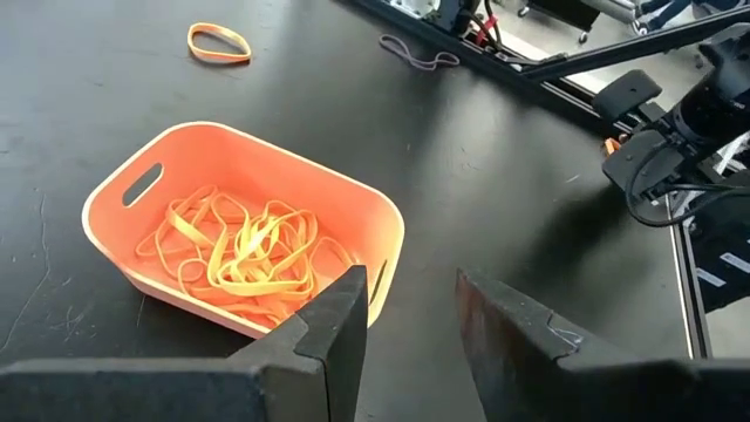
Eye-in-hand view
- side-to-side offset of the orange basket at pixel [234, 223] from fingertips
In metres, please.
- Left: 0.102 m.
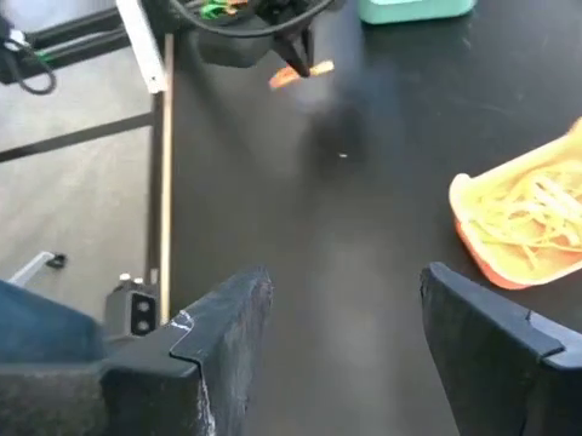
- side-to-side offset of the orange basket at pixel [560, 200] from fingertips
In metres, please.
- Right: 0.201 m.
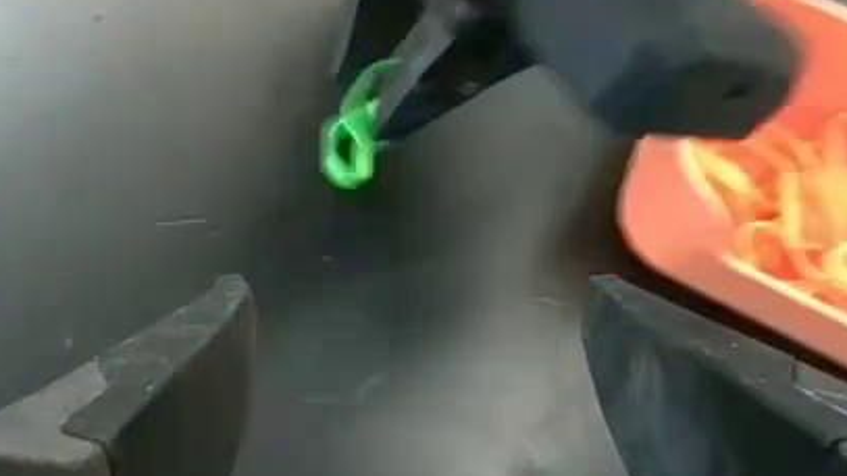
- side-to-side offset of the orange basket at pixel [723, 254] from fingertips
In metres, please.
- Right: 0.101 m.
